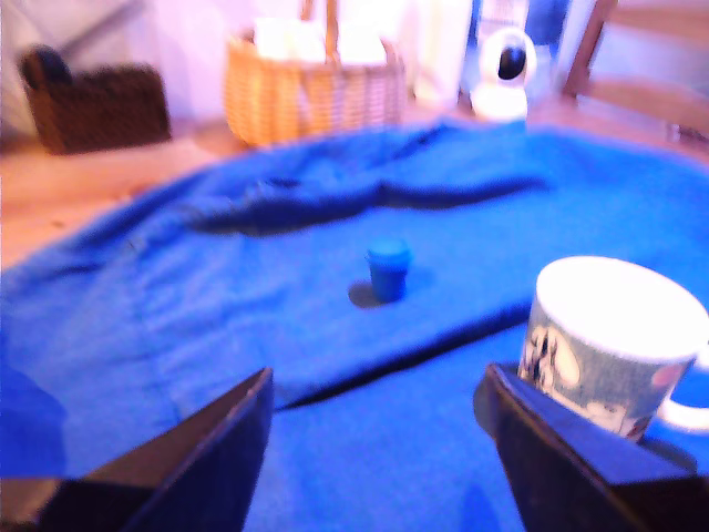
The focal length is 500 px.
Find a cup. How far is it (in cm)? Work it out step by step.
Position in the image: (388, 254)
Edges: (389, 238), (389, 302)
Apparent span = 302 - 238 = 64 px
Physical span: about 4.7 cm
Depth = focal length * physical span / apparent span = 500 * 4.7 / 64 = 36.7 cm
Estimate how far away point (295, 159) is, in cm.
51.3
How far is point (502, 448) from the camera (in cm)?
11.4
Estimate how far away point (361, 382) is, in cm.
30.5
